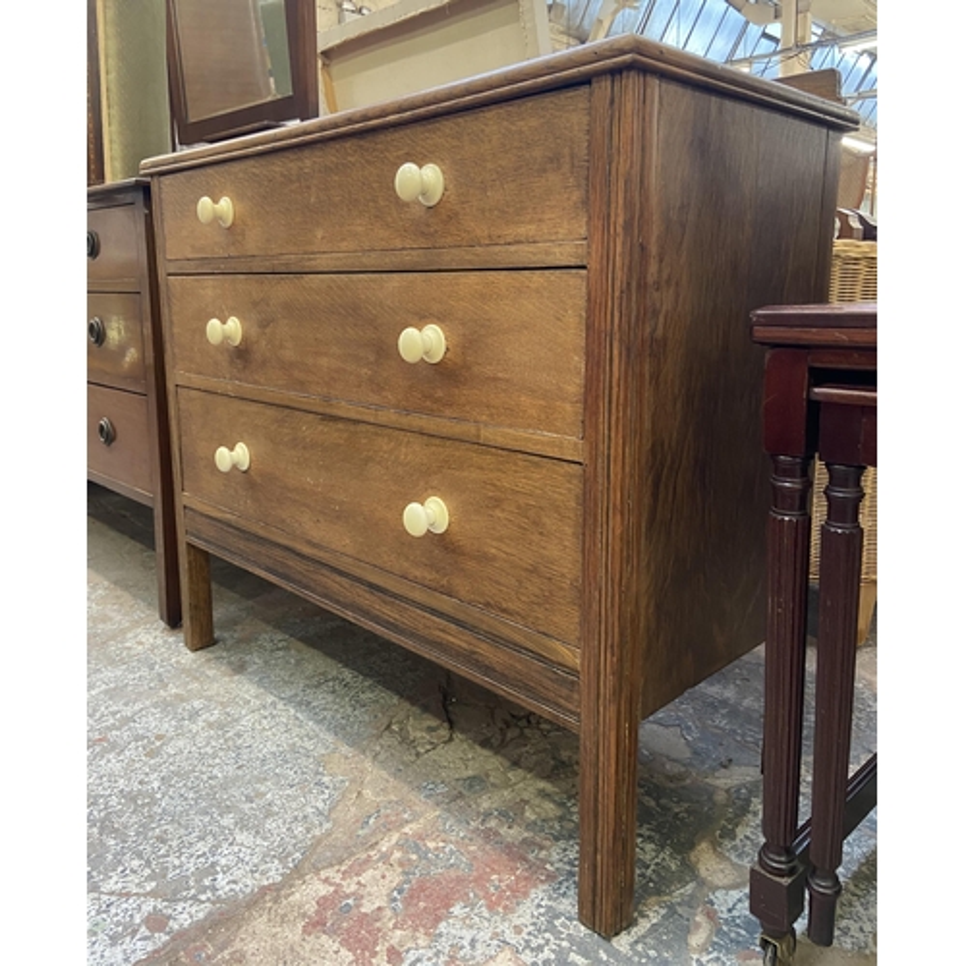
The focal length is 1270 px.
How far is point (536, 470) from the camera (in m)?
1.251
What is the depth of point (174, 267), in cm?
176.4
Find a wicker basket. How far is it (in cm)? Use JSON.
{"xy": [852, 290], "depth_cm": 168.0}
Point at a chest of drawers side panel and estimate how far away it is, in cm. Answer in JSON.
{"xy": [711, 360], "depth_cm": 126.1}
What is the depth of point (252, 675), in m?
1.842
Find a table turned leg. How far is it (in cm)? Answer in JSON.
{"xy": [785, 708], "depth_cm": 116.3}
